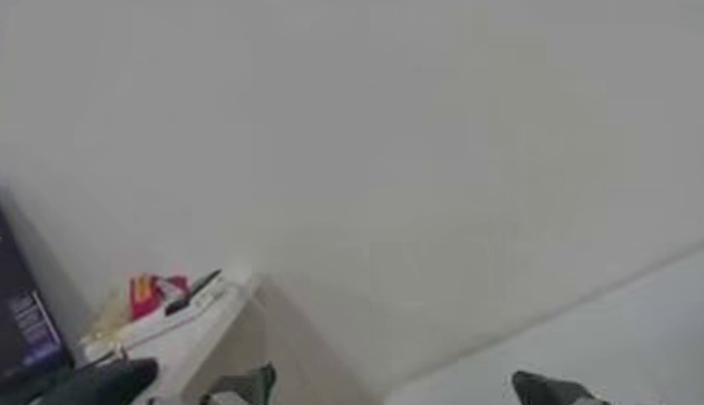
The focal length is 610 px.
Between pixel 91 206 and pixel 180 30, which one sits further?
pixel 91 206

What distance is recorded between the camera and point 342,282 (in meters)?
0.693

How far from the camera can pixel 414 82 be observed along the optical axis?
628 millimetres

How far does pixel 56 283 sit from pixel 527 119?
23.18 inches

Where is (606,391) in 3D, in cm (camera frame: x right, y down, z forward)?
(21.8, 16.1, 50.3)

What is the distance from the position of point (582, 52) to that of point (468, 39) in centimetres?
11.2

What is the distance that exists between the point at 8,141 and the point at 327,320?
426 millimetres

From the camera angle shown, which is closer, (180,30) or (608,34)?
(608,34)

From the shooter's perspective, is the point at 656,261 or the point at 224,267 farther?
the point at 224,267

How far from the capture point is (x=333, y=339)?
0.712m

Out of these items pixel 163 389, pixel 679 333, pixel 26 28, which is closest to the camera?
pixel 163 389

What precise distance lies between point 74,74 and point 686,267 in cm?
68.2

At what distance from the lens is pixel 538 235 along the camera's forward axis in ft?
2.109

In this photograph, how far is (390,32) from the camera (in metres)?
0.620

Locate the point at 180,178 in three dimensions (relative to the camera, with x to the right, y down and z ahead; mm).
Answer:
(-193, -26, 695)

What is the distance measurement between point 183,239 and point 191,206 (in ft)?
0.139

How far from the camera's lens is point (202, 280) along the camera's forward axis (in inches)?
26.75

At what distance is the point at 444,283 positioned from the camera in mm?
673

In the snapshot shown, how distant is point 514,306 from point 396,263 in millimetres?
139

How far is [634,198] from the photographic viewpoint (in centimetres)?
61.7

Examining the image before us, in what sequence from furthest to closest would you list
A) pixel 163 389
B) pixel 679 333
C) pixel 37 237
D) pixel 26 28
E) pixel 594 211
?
pixel 37 237, pixel 26 28, pixel 594 211, pixel 679 333, pixel 163 389

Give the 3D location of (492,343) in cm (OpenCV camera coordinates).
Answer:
(15.9, 15.9, 67.6)

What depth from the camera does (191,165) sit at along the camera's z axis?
2.262 feet
